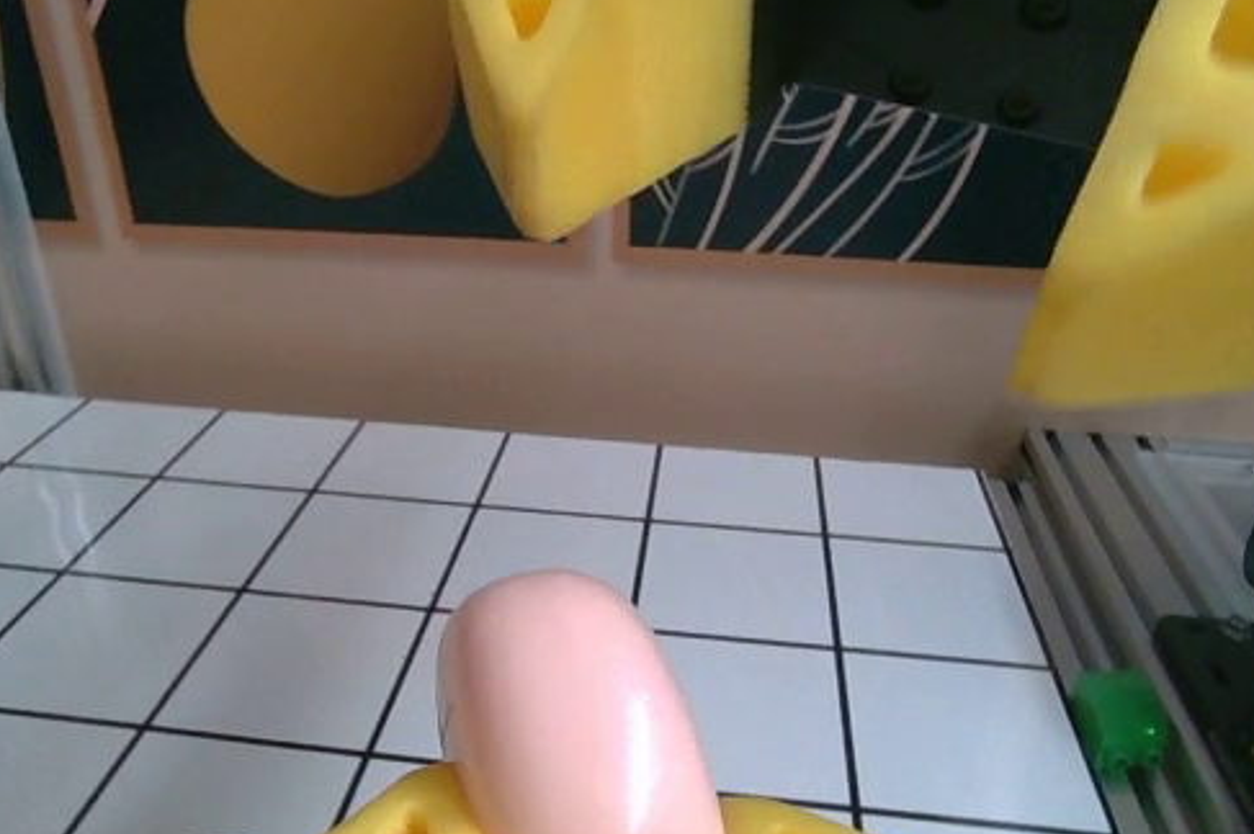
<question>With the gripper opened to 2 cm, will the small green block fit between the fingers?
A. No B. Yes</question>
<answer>A</answer>
